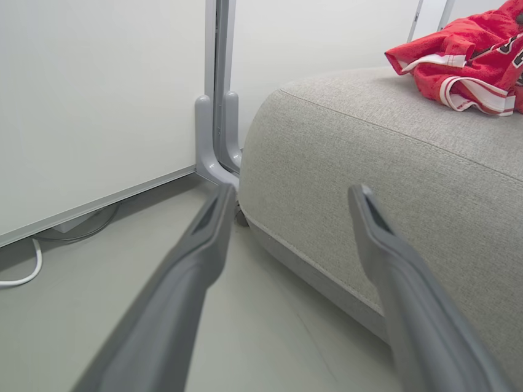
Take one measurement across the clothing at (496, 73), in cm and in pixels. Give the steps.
True size ≈ 12.8 cm
Endpoints: (474, 15), (512, 113)
Size in the image = √((512 - 474)² + (113 - 15)²) = 105 px
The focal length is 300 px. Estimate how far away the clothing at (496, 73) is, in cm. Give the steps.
Distance from the camera = focal length × true size / size in the image = 300 × 12.8 / 105 = 36.6 cm
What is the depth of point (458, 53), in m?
0.34
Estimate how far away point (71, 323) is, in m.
0.42
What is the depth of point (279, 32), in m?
0.73
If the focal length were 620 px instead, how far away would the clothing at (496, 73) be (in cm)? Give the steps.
Distance from the camera = focal length × true size / size in the image = 620 × 12.8 / 105 = 75.6 cm
